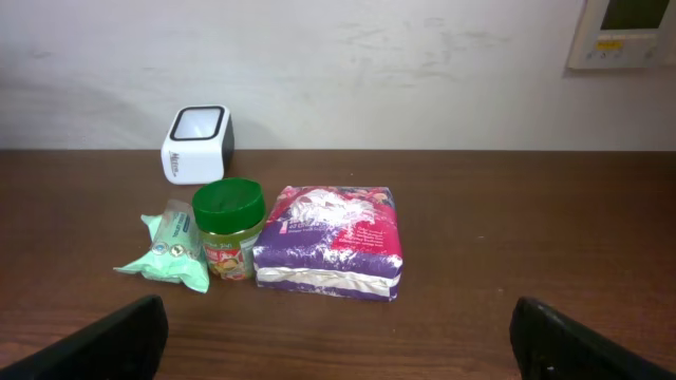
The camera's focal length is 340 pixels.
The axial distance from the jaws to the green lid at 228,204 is 8 in.
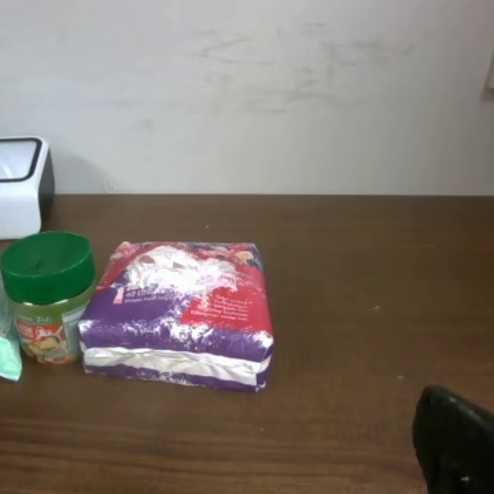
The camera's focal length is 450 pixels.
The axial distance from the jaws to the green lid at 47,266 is 8 in.
